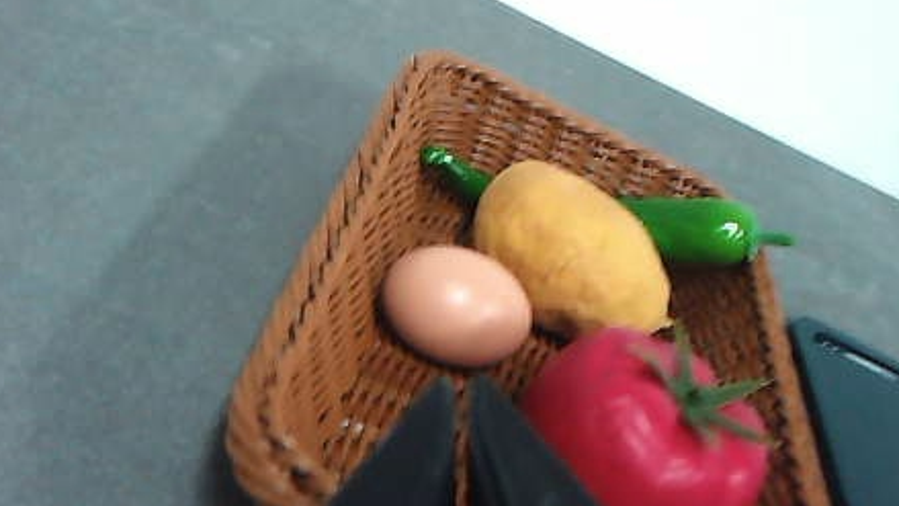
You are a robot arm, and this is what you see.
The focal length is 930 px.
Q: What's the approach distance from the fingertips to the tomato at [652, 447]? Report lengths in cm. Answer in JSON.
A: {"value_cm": 13.0}
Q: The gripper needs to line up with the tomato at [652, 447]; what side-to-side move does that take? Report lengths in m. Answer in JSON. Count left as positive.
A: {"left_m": -0.056}
